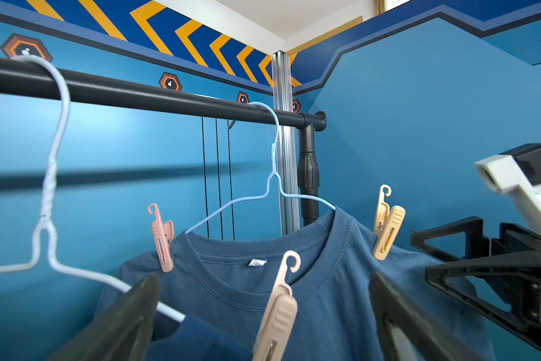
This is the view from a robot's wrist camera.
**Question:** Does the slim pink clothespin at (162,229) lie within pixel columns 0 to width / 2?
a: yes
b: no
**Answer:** a

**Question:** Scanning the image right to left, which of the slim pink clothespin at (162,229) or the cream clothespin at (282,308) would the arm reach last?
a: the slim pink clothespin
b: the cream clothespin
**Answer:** a

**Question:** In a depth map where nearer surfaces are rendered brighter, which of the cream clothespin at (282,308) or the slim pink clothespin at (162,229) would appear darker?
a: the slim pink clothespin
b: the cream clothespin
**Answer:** a

